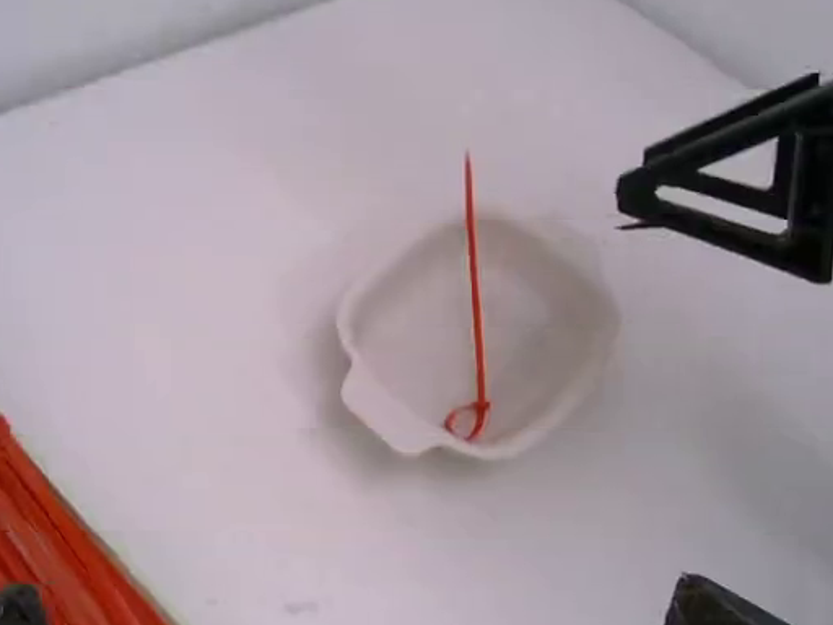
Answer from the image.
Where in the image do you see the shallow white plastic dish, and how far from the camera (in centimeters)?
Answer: (366, 376), 35cm
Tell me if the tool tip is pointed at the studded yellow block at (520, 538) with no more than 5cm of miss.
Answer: not in the image
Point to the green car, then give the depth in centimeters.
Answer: not in frame
